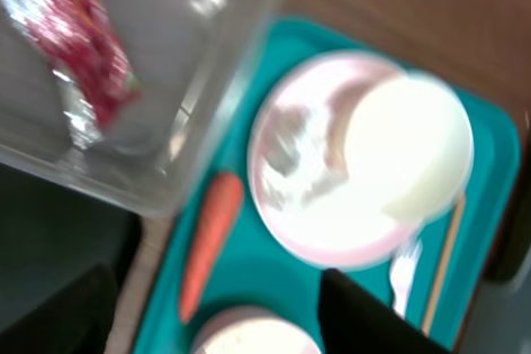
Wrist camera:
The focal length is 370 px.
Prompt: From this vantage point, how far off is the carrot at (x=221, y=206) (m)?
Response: About 0.291 m.

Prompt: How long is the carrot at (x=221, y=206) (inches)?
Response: About 5.0 in.

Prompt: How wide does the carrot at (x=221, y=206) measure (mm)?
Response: About 24 mm.

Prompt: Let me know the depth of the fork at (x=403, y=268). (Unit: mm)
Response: About 353 mm.

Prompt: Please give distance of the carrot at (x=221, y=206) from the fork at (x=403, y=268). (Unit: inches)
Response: About 7.9 in.

